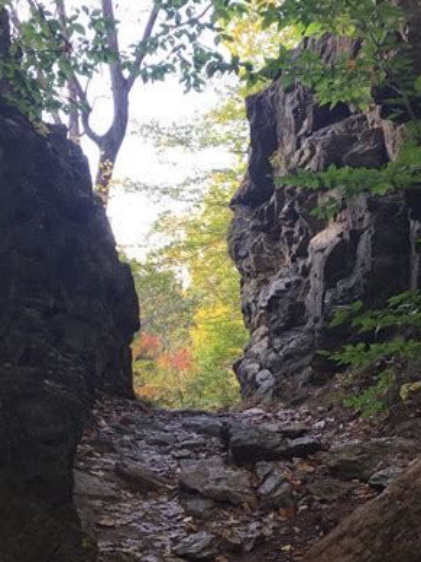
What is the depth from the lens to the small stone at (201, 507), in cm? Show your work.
Edge pixels: (185, 508), (215, 508)
Real size across the view ≈ 33.2 cm
Apparent size = 215 - 185 = 30 px
Focal length ≈ 560 px
Depth = focal length × real size / apparent size = 560 × 33.2 / 30 = 619.7 cm
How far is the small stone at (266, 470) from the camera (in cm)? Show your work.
Edge pixels: (254, 469), (275, 469)
Real size across the view ≈ 27.1 cm
Apparent size = 275 - 254 = 21 px
Depth = focal length × real size / apparent size = 560 × 27.1 / 21 = 722.7 cm
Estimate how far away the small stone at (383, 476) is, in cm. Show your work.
Edge pixels: (371, 488), (395, 465)
Real size across the view ≈ 34.4 cm
Apparent size = √((395 - 371)² + (488 - 465)²) = 33 px
Depth = focal length × real size / apparent size = 560 × 34.4 / 33 = 583.8 cm
